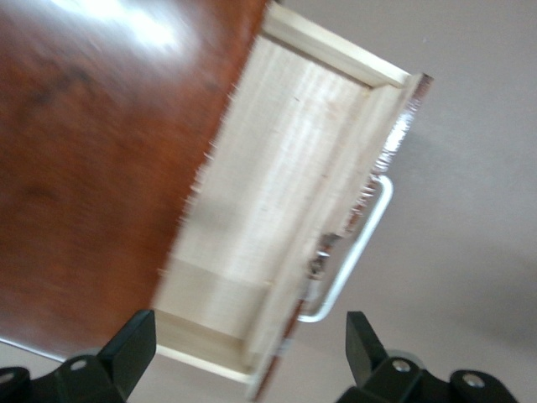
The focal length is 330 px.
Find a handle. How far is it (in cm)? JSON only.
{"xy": [347, 269], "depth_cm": 31.8}
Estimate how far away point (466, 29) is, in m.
0.405
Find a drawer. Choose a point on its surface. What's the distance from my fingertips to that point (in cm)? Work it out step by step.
Where the fingertips would meet: pixel (250, 328), depth ≈ 16.4 cm
Drawer: pixel (320, 115), depth ≈ 31.0 cm
Forward = object depth - fingertip depth = 31.0 - 16.4 = 14.6 cm
Right of the fingertips ≈ 5.7 cm
Down from the fingertips ≈ -14.8 cm
Total distance = √(forward² + right² + down²) = √(14.6² + 5.7² + (-14.8)²) = 21.6 cm
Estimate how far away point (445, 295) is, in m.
0.491
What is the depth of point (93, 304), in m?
0.256
